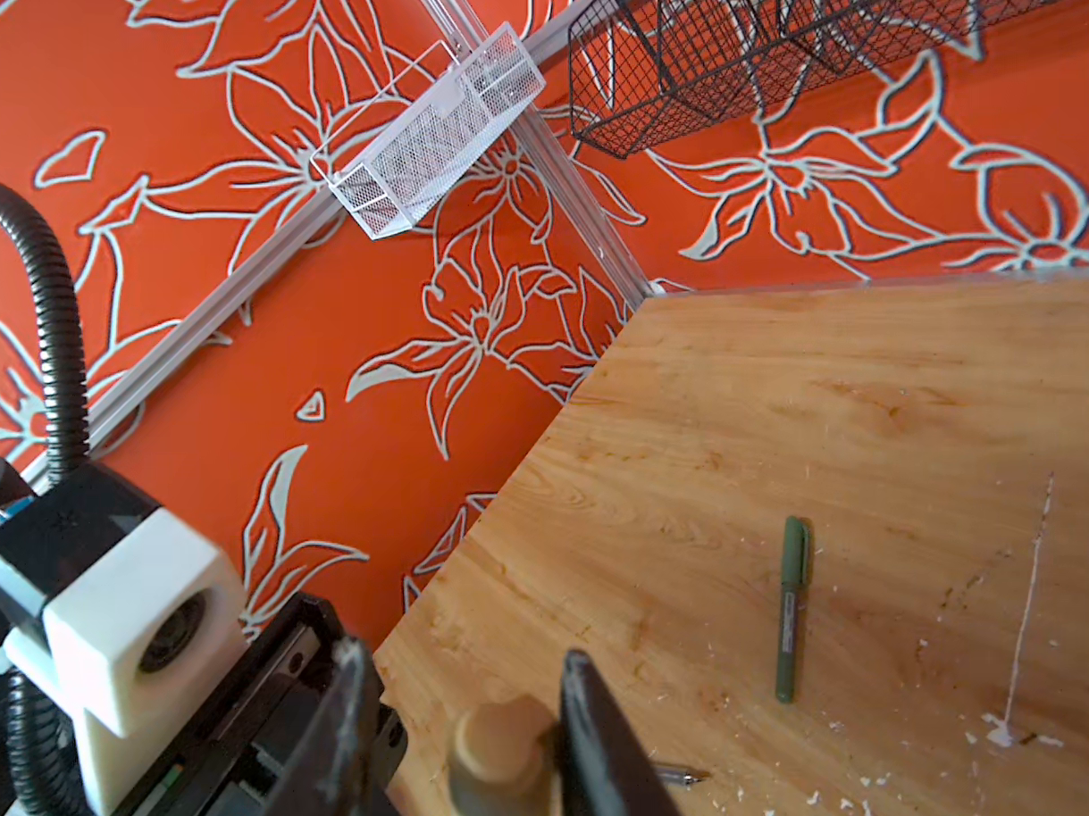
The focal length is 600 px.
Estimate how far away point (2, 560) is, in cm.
12.8
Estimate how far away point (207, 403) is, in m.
0.709
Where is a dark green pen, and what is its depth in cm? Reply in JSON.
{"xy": [789, 610], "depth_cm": 44.6}
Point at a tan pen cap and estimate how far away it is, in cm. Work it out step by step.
Location: (501, 748)
Opposite edges: (448, 792), (552, 794)
Span in pixels = √((552 - 448)² + (794 - 792)²) = 104 px
Actual span ≈ 1.4 cm
Depth = focal length × actual span / span in pixels = 600 × 1.4 / 104 = 8.1 cm
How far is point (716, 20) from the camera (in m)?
0.585
